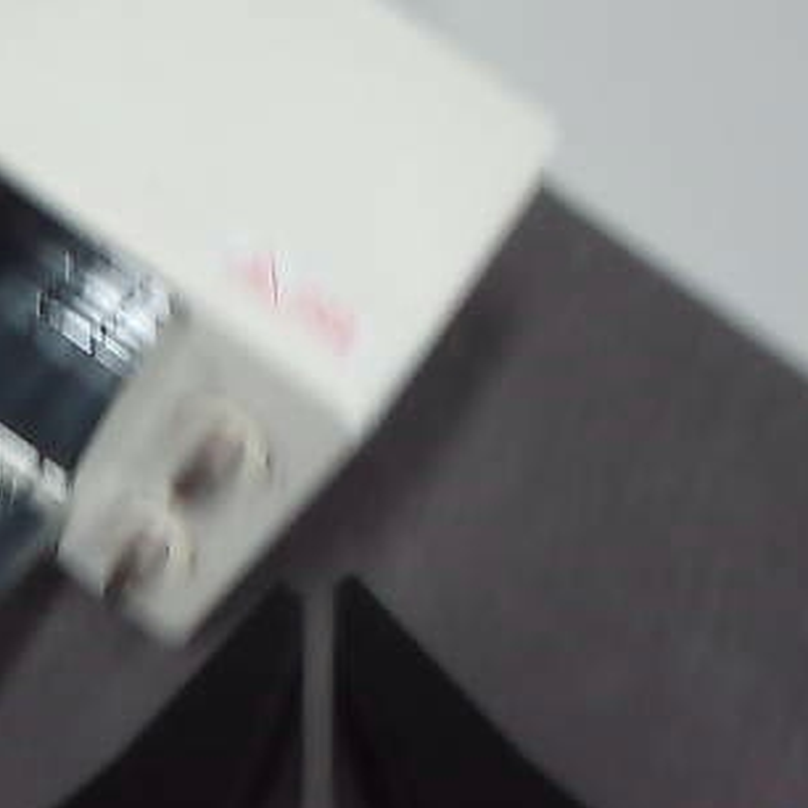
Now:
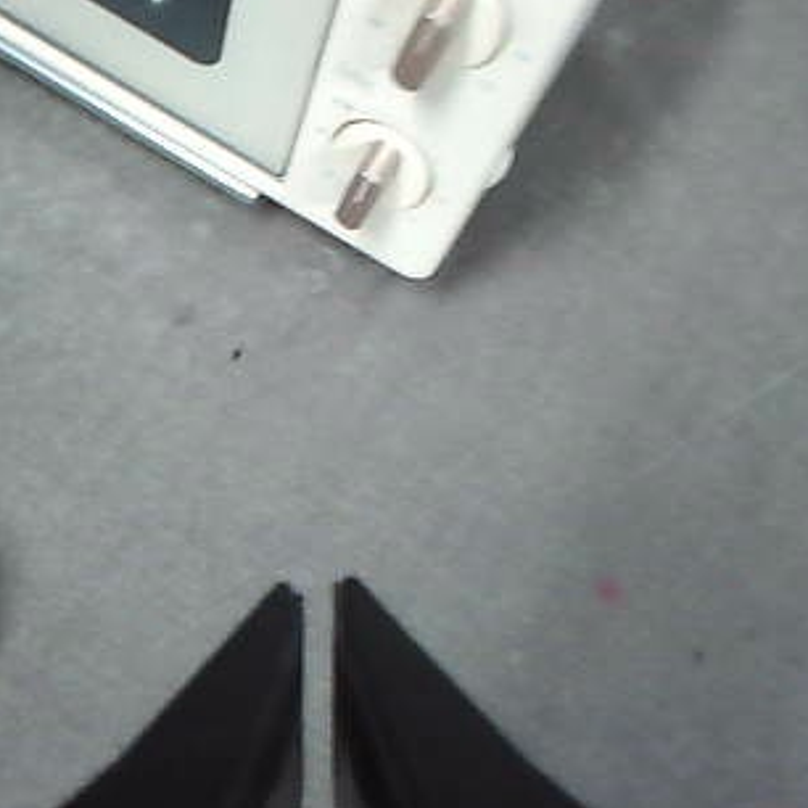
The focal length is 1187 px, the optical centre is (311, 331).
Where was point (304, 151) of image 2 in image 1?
[84, 514]
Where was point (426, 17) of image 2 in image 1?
[201, 452]
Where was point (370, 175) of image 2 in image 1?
[139, 555]
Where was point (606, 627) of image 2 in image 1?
out of view
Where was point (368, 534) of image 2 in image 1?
out of view
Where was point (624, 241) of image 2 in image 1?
hidden
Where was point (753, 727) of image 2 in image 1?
out of view
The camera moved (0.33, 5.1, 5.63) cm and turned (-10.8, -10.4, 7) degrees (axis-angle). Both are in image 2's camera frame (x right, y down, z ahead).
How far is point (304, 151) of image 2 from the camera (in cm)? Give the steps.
In image 1: (84, 514)
Lens distortion: small
With the camera's turn undone = (84, 514) rotated by (10.8, 10.4, -7) degrees = (313, 300)
Disparity in y = 300 - 151 = 149 px
Pixels from centre = 300 - 331 = -31 px
Depth = (focal length · move down - pixels from centre · move ahead) / disparity = (1187 · 5.1 - (-31) · 5.63) / 149 = (6053.7 - (-174.53)) / 149 = 6228.23 / 149 = 41.8 cm
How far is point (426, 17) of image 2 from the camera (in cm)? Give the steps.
In image 1: (201, 452)
Lens distortion: small
With the camera's turn undone = (201, 452) rotated by (10.8, 10.4, -7) degrees = (419, 227)
Disparity in y = 227 - 17 = 210 px
Pixels from centre = 227 - 331 = -104 px
Depth = (focal length · move down - pixels from centre · move ahead) / disparity = (1187 · 5.1 - (-104) · 5.63) / 210 = (6053.7 - (-585.52)) / 210 = 6639.22 / 210 = 31.6 cm
